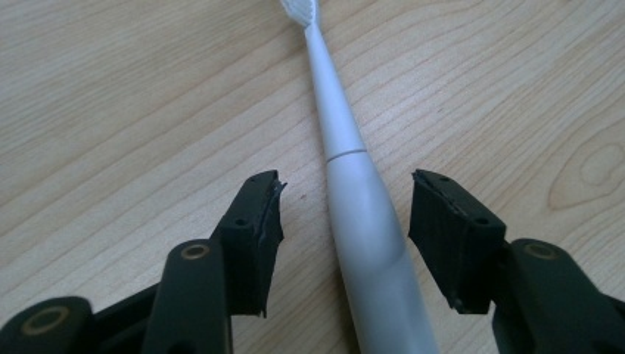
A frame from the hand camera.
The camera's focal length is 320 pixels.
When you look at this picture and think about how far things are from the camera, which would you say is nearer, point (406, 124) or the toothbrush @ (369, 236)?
toothbrush @ (369, 236)
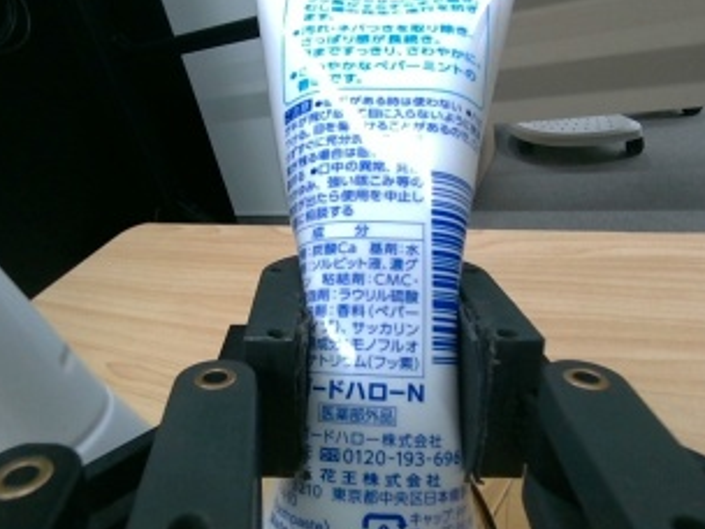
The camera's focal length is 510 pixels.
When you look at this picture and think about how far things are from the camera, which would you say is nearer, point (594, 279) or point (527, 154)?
point (594, 279)
